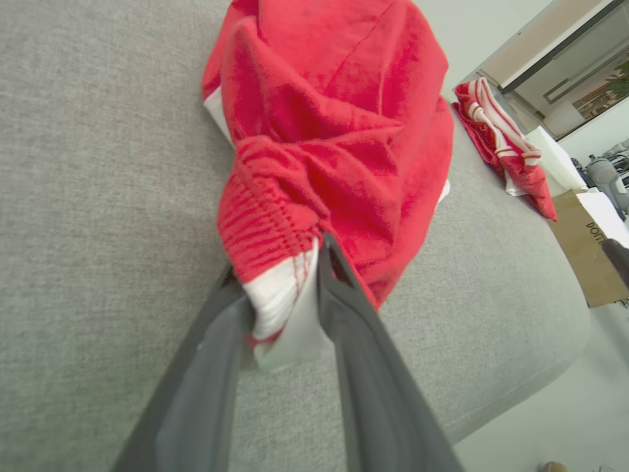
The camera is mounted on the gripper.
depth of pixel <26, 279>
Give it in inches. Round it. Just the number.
3
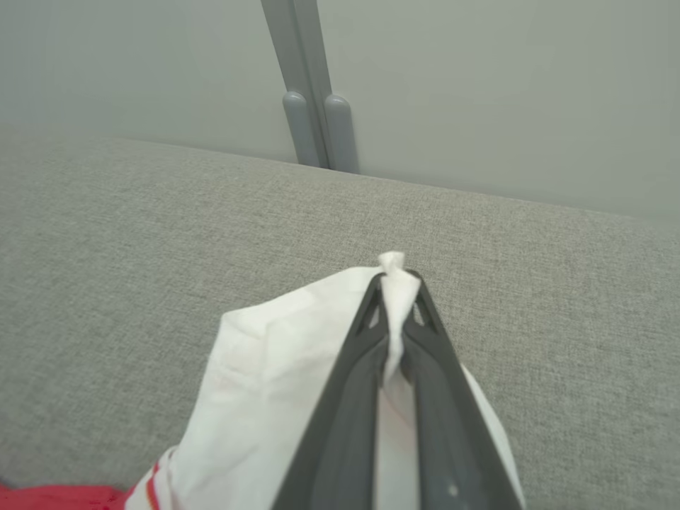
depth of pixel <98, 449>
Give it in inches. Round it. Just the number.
6
